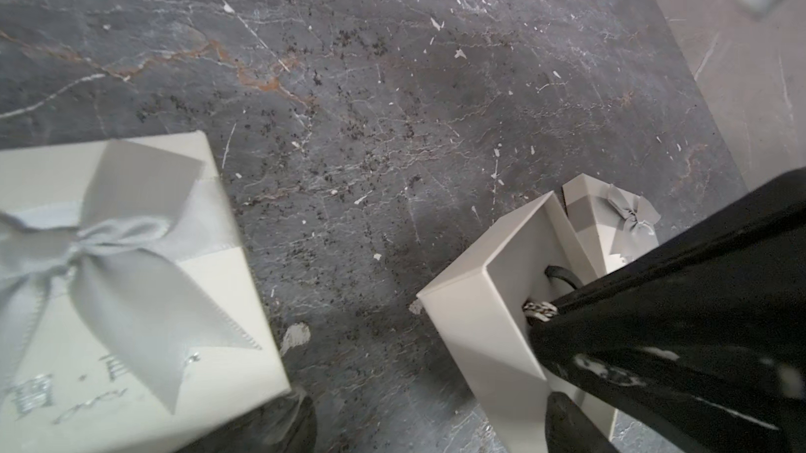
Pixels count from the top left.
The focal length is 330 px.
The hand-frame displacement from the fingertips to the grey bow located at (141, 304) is 66 mm left, 40 mm up and 2 mm back.
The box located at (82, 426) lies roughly 77 mm from the fingertips.
